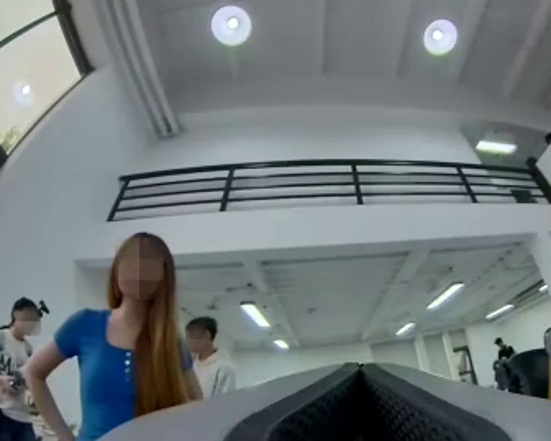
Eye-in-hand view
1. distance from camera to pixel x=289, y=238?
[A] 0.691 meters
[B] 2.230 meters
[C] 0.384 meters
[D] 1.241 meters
B
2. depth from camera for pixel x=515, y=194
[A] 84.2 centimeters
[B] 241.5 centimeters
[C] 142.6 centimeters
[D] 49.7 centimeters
B
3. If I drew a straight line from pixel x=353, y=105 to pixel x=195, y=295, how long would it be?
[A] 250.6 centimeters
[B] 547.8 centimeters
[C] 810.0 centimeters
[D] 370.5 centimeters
D
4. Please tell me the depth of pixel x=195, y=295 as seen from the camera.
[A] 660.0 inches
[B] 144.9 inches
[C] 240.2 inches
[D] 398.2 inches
B
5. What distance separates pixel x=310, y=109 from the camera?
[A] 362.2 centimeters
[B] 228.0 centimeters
A
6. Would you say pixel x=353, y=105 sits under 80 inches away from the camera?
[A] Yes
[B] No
B
